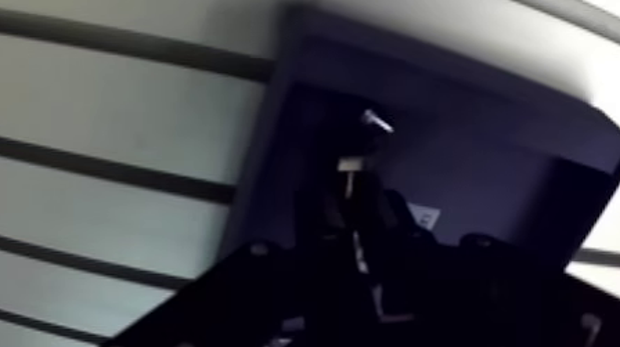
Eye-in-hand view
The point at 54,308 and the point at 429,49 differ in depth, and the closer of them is the point at 429,49.
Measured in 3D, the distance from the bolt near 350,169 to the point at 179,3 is 7.5 centimeters.
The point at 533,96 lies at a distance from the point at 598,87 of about 4.6 centimeters.
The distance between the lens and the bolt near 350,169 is 17.0 centimeters.
